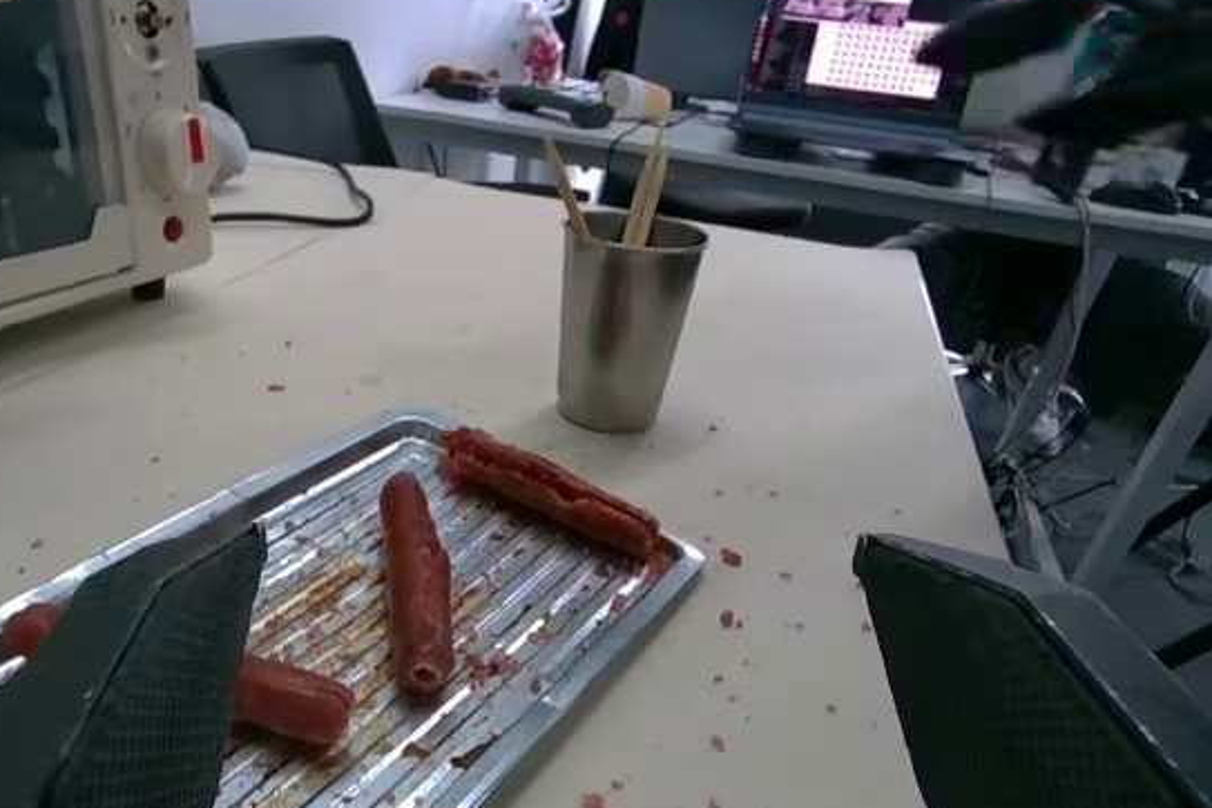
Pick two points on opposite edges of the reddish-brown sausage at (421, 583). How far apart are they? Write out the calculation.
Real size ≈ 1.8 cm
Endpoints: (389, 587), (449, 581)
Apparent size = √((449 − 389)² + (587 − 581)²) = 60 px
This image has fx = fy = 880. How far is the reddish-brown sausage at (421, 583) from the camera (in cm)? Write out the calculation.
Distance = focal length × real size / apparent size = 880 × 1.8 / 60 = 26.4 cm
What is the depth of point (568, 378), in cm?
40.4
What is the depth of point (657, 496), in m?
0.349
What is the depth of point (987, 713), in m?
0.077
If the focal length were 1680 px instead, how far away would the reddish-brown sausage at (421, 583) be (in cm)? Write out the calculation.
Distance = focal length × real size / apparent size = 1680 × 1.8 / 60 = 50.4 cm
